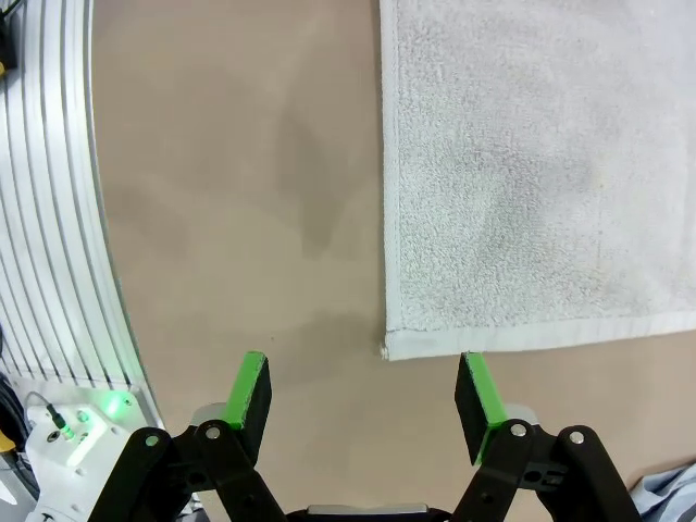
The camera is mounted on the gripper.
(1) Tell me which of the metal rail at (49,218) and the surface at (439,286) is more distant from the lens.
Solution: metal rail at (49,218)
(2) Say how far the surface at (387,140) is from the metal rail at (49,218). Give it in cm.
Solution: 36.0
(3) The surface at (387,140) or the surface at (623,450): which one is nearer the camera?
Solution: surface at (387,140)
(4) I'm trying to tell which is farther from the camera, the surface at (225,288) or the surface at (246,145).
Solution: surface at (225,288)
(5) Which of these two is further from the camera: the surface at (486,41), the surface at (591,188)?
Solution: surface at (591,188)
